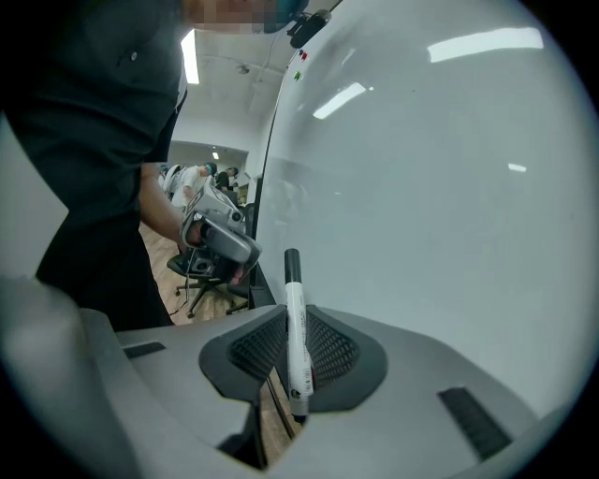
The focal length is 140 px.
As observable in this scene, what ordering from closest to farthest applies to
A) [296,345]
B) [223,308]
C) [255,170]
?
1. [296,345]
2. [223,308]
3. [255,170]

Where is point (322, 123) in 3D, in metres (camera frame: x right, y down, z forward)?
(0.033, -0.172, 0.176)

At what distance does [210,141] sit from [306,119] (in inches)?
141.05

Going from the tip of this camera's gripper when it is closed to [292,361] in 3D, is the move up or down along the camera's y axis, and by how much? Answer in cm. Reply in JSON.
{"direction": "down", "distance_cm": 4.0}

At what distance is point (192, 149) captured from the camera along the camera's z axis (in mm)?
2597

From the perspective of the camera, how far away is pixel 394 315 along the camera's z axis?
0.087 m

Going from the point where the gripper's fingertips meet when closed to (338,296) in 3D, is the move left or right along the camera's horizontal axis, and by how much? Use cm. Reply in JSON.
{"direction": "right", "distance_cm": 4.8}

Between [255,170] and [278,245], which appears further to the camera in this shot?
[255,170]

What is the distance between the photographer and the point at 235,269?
207 mm

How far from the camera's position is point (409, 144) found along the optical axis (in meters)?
0.078

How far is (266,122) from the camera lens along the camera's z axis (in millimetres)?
2494

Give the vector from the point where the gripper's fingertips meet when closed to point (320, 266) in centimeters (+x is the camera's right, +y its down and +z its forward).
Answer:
(3.3, -1.9, 6.9)

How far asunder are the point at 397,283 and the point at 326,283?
8.7 centimetres

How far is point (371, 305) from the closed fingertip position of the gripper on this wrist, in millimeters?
67

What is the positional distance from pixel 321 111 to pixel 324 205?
158mm

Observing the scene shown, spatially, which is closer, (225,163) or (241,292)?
(241,292)

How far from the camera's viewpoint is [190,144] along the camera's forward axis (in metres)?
2.410

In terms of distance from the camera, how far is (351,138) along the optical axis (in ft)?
0.425

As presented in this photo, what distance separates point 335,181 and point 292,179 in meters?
0.136

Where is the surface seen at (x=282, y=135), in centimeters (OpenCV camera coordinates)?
(-5.1, -29.7, 34.9)

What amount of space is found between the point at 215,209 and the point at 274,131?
395 mm

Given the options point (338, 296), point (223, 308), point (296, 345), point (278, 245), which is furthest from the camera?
point (223, 308)

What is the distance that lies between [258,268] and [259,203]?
24.9cm

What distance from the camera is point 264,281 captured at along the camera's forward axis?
0.417 metres

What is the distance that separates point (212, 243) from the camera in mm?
176

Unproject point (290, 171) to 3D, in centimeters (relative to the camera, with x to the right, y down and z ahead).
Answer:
(-2.0, -14.0, 27.6)

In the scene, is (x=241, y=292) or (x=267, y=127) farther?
(x=267, y=127)
